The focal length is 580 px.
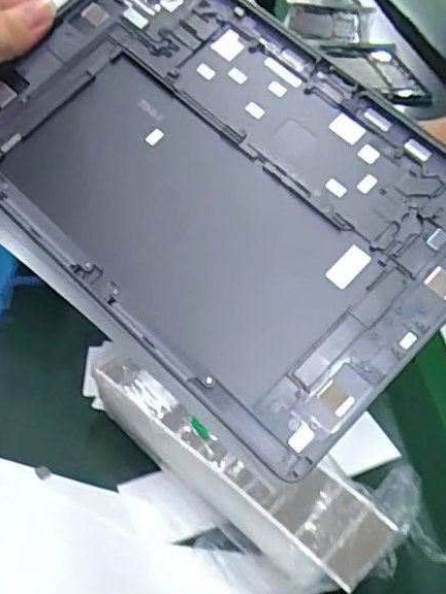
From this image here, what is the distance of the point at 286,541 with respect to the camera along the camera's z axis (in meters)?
0.36

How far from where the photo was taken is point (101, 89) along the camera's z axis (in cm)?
31.0

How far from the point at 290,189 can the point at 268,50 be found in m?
0.08

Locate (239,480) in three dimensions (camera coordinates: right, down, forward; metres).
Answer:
(0.011, 0.122, 0.379)

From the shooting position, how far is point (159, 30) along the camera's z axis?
0.32 metres

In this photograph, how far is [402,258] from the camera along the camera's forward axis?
0.27m

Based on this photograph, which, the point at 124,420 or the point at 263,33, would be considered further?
the point at 124,420

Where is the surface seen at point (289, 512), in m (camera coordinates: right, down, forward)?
(0.044, 0.141, 0.372)

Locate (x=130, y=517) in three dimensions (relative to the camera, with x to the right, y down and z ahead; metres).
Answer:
(-0.067, 0.159, 0.409)

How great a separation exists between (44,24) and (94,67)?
0.112 feet

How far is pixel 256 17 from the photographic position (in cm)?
32.0

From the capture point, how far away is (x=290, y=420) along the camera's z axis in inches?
9.72

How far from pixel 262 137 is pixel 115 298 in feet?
0.35

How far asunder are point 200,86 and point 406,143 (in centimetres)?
10.8

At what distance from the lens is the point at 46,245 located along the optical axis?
0.28 metres

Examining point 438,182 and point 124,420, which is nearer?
point 438,182

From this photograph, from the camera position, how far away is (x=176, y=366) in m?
0.25

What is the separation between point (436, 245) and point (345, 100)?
3.47 inches

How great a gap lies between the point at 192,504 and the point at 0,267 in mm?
354

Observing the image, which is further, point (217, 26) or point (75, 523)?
point (75, 523)

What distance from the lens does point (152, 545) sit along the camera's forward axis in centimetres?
39.2

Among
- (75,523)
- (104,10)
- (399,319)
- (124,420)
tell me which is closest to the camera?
(399,319)

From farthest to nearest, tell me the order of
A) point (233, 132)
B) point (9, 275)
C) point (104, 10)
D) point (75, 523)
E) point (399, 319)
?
point (9, 275) → point (75, 523) → point (104, 10) → point (233, 132) → point (399, 319)
